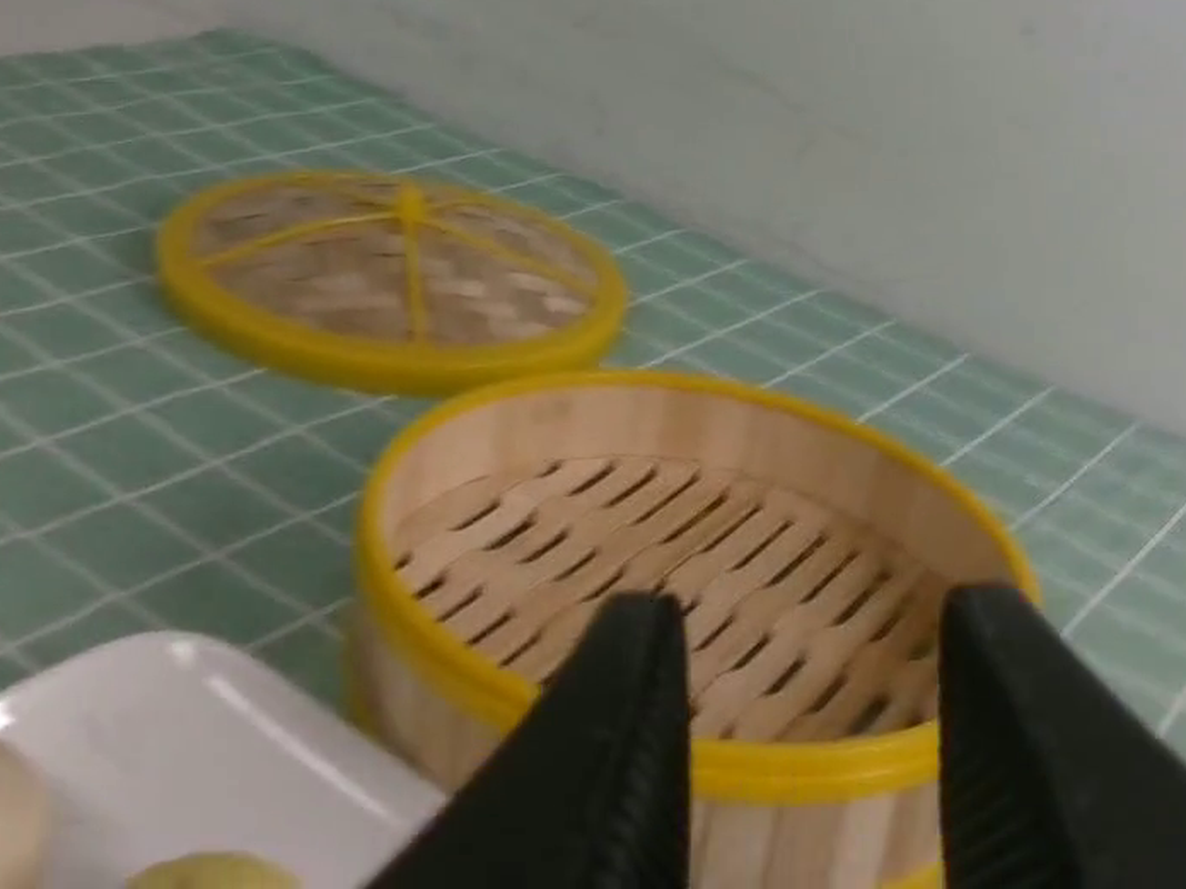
1. What's the physical length of the lid?
A) 88.4 cm B) 22.0 cm C) 55.6 cm D) 35.0 cm
B
2. Compute the depth of the lid in camera coordinates.
A) 105.5 cm B) 155.5 cm C) 71.6 cm
C
3. Estimate the true distance between the lid at x=388, y=285 and the plate at x=191, y=755.
A) 6.7 cm B) 3.2 cm C) 14.3 cm D) 30.3 cm
D
